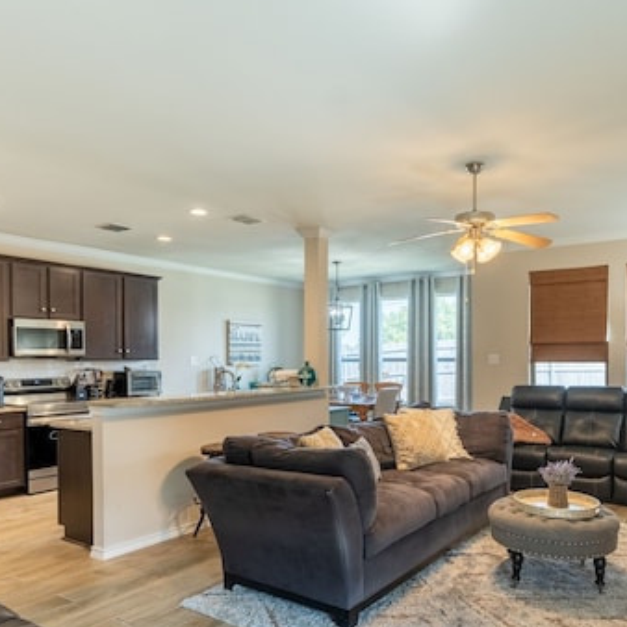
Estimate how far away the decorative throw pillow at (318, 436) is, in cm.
344.9
